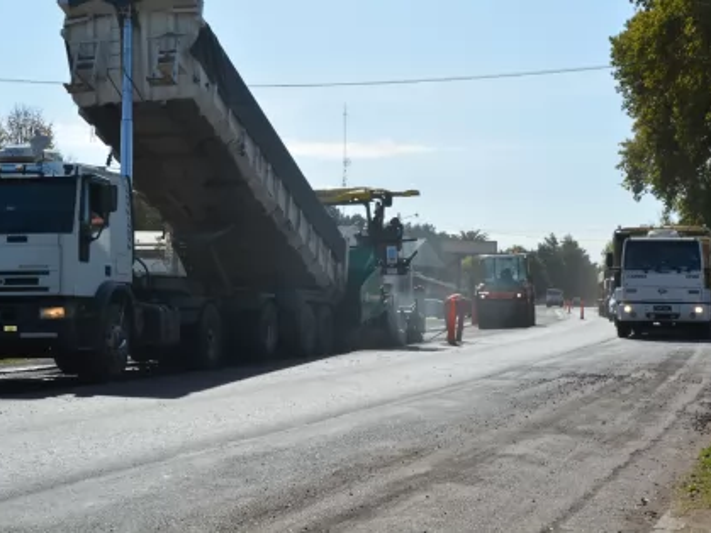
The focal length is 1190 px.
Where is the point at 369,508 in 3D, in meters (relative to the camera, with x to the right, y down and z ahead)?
(0.09, 1.54, 7.56)

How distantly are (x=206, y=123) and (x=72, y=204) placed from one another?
3300 millimetres

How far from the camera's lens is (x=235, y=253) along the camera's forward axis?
74.5 ft

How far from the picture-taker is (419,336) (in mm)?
31482

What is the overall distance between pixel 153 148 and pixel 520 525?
13.8m

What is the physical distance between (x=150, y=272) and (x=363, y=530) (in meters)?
13.0

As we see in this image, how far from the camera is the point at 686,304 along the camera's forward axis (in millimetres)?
31632

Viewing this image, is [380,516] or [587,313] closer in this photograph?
[380,516]

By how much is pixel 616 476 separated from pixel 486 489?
4.43 ft

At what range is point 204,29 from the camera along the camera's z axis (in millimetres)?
18566

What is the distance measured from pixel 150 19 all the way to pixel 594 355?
1114 cm

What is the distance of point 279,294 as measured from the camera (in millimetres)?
23654

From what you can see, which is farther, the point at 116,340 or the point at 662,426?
the point at 116,340

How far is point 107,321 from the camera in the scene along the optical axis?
1686 centimetres

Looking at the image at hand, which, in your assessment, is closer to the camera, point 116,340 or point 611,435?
point 611,435

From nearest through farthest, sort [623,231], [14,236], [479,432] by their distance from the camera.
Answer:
[479,432]
[14,236]
[623,231]

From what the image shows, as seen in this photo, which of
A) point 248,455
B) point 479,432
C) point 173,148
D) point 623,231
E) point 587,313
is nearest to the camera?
point 248,455

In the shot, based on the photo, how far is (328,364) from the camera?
21.5m

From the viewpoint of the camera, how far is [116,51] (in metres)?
18.3

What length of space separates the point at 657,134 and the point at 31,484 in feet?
130

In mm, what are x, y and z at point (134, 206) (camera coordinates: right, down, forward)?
(-3739, -1021, 20013)

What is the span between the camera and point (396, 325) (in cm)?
2966

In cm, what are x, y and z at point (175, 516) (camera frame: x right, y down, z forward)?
(-109, 152, 718)
